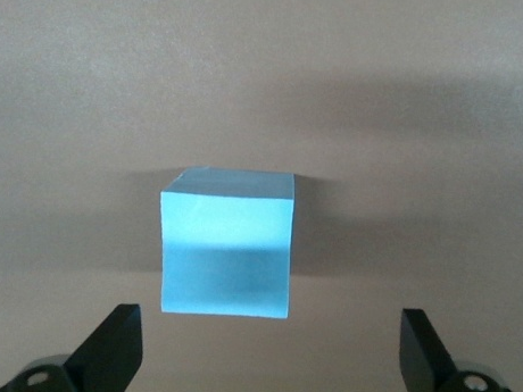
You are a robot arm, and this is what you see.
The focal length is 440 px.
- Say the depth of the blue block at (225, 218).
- 19.4 centimetres
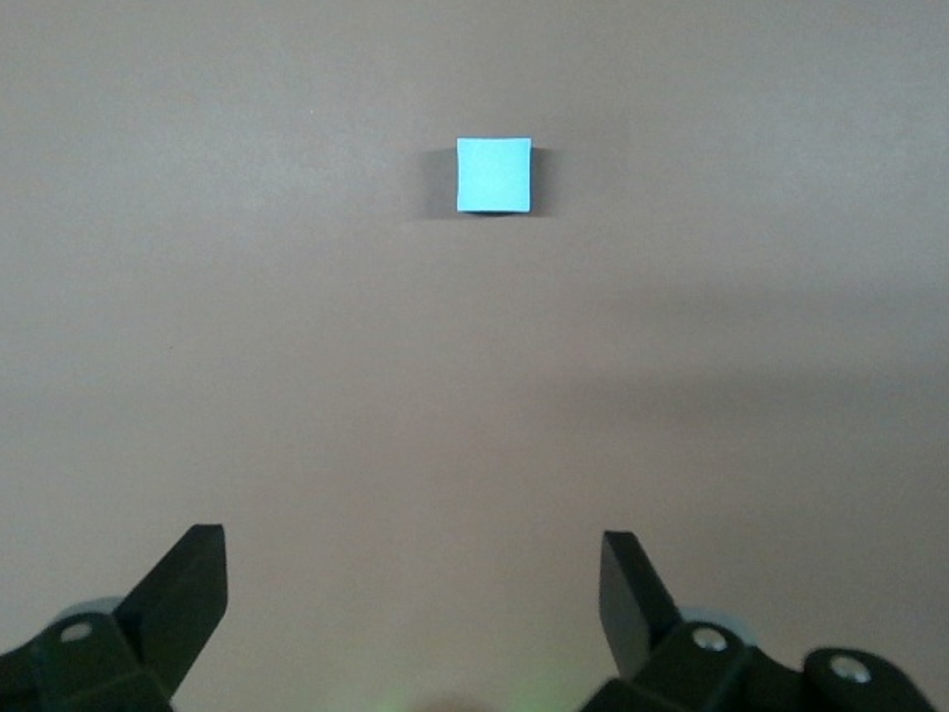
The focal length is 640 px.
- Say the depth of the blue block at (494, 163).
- 52.6 centimetres
